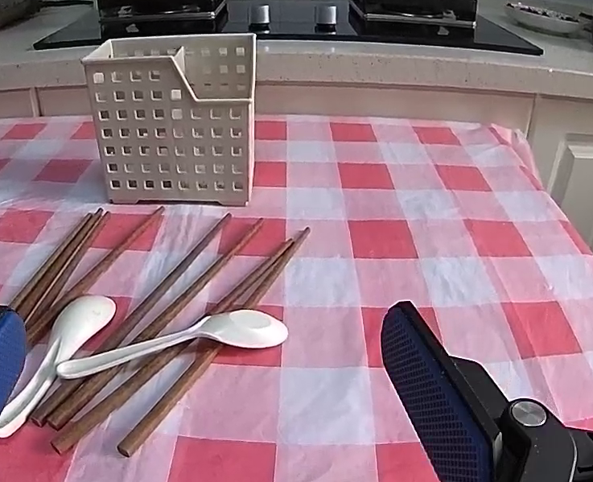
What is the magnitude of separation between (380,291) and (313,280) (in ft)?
0.176

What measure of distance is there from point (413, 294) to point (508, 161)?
0.294 metres

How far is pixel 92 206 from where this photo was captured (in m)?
0.461

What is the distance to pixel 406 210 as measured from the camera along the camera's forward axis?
0.475 m

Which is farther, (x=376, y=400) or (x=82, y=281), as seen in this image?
(x=82, y=281)

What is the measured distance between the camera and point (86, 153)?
555 millimetres

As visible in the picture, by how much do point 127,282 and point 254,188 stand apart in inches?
6.96

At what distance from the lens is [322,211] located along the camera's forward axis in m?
0.469

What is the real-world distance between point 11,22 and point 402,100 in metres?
0.838

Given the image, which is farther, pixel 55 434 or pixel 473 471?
pixel 55 434

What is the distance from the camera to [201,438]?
26.8 cm

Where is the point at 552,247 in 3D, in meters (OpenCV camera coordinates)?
(0.246, 0.012, 0.431)

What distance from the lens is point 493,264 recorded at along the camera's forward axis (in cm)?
40.9

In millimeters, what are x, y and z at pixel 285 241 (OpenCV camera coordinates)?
(-10, 1, 428)

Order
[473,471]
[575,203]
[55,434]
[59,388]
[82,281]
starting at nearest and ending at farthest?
[473,471], [55,434], [59,388], [82,281], [575,203]

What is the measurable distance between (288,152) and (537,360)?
1.199ft

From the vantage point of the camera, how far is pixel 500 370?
1.038 ft

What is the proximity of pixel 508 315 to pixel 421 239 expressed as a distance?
11.2cm

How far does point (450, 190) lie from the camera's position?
0.509m

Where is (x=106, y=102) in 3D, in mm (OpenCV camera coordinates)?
(-165, -121, 401)

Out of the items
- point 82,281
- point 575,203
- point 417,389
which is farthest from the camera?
point 575,203

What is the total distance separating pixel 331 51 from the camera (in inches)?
23.91

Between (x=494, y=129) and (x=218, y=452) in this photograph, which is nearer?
(x=218, y=452)
